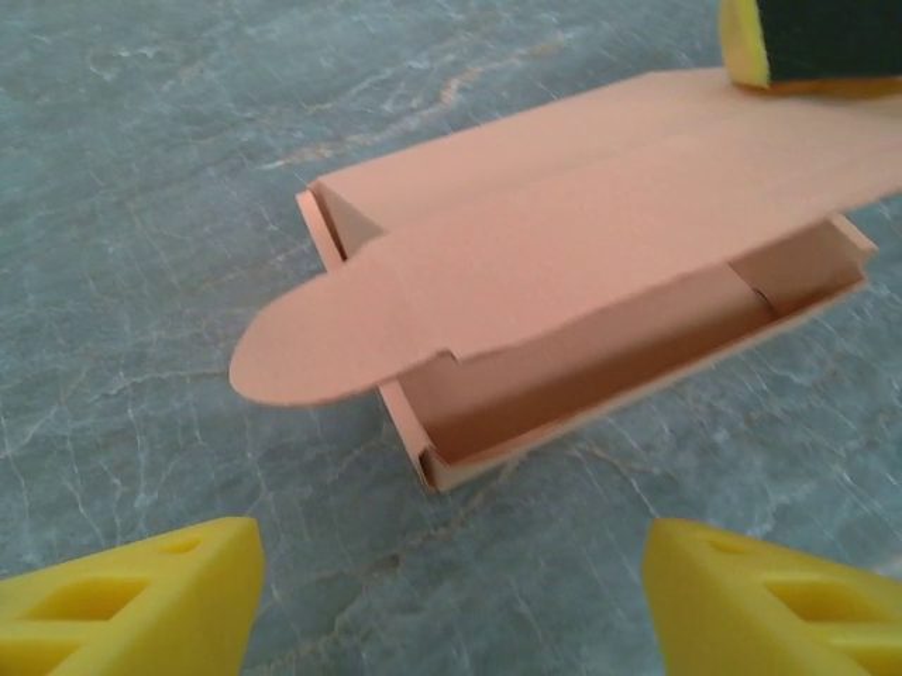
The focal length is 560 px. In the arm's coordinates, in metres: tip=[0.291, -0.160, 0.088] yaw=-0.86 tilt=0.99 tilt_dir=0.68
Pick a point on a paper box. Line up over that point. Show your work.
Paper box: pixel (564, 268)
Going straight down, the gripper lands at: (443, 598)
Offset right in the image: about 0.018 m
Offset up in the image: about 0.037 m
Image right, in the arm's axes = (cos(yaw), sin(yaw)) = (cos(-0.86), sin(-0.86)) = (0.652, -0.758)
Image up, in the arm's axes = (-sin(yaw), cos(yaw)) = (0.758, 0.652)
Move = offset right * image right + offset up * image up = 0.018 * (0.652, -0.758) + 0.037 * (0.758, 0.652) = (0.040, 0.010) m
Target = tip + move = (0.291, -0.160) + (0.040, 0.010) = (0.331, -0.150) m
Distance to move = sqrt(0.040^2 + 0.010^2) = 0.041 m
Lined up to begin with (within 0.02 m)? 0.041 >= 0.02, so no
